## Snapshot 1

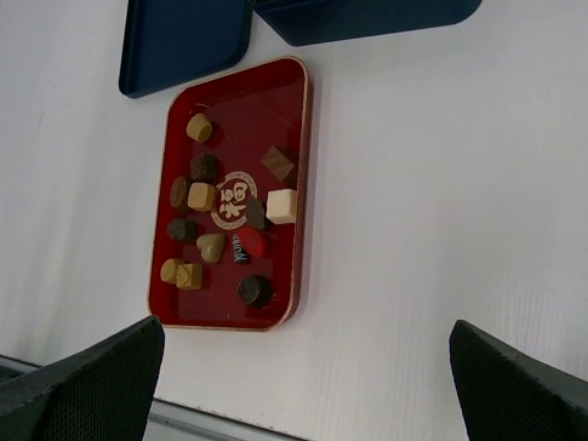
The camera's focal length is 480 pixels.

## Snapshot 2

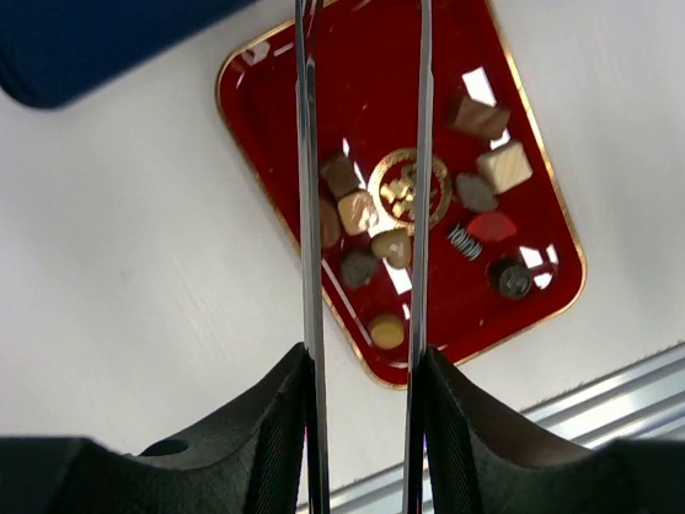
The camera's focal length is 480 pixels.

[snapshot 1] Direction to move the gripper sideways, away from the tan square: right.
